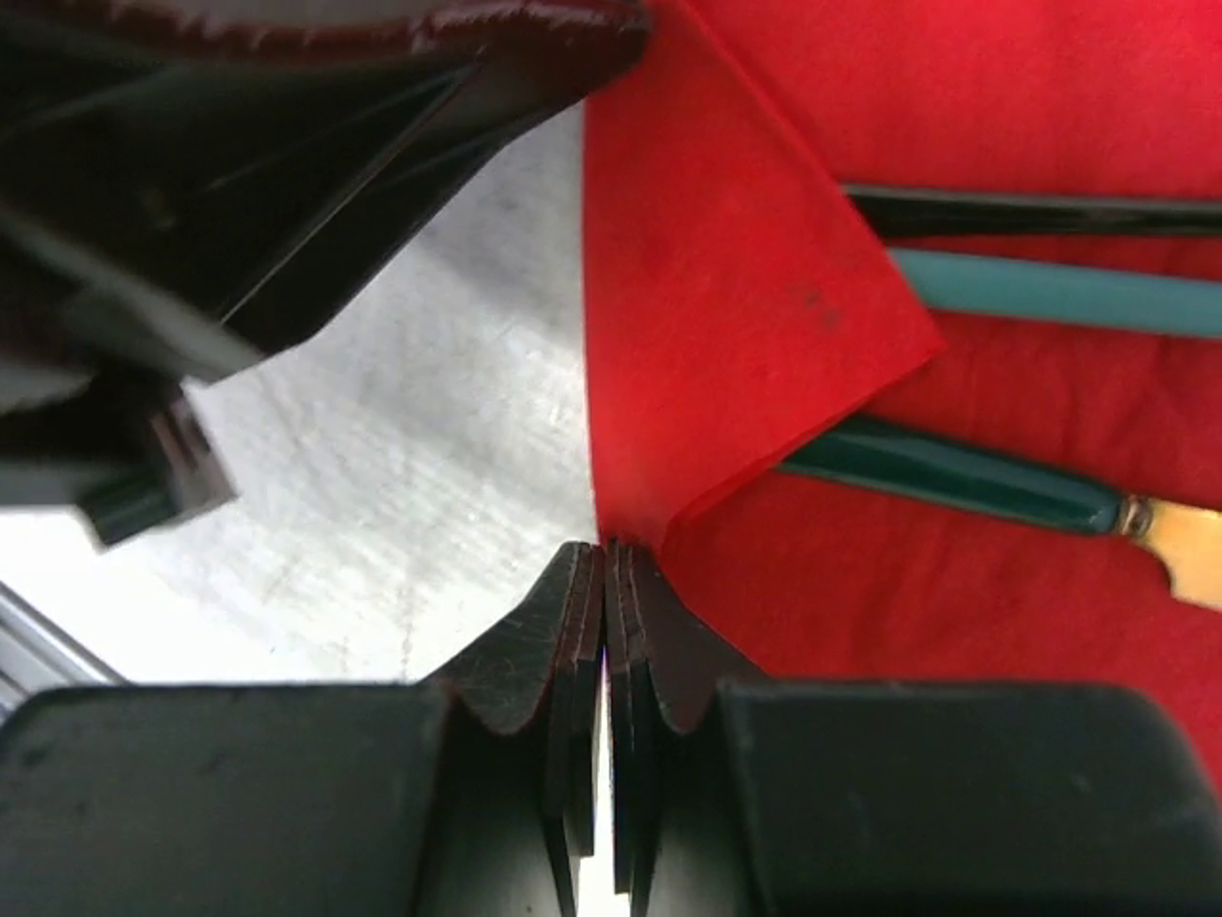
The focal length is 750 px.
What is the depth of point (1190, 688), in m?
0.124
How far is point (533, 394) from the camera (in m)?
0.156
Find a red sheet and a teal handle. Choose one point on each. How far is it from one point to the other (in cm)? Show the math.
Red sheet: pixel (1089, 96), depth: about 10.3 cm
Teal handle: pixel (871, 453), depth: about 12.8 cm
Offset in the image plane: about 5.4 cm
Depth offset = 12.8 - 10.3 = 2.5 cm
Total distance = sqrt(offset in the image plane^2 + depth offset^2) = sqrt(5.4^2 + 2.5^2) = 6.0 cm
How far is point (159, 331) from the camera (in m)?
0.085
